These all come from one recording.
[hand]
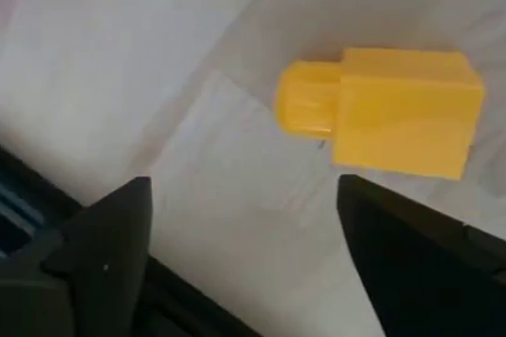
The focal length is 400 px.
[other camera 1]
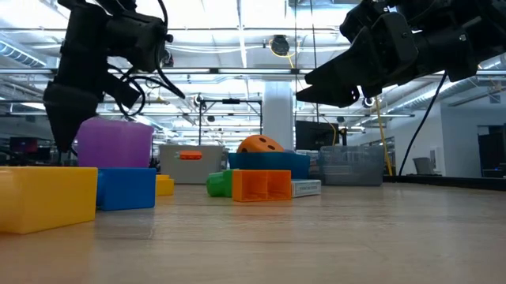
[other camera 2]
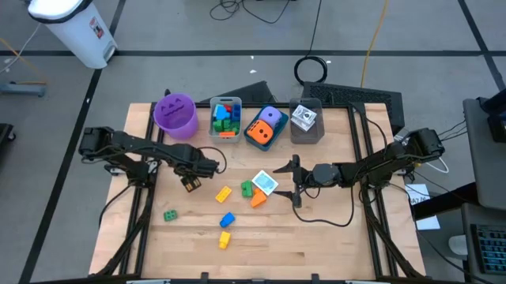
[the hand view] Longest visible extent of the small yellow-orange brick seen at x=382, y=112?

6.0 centimeters

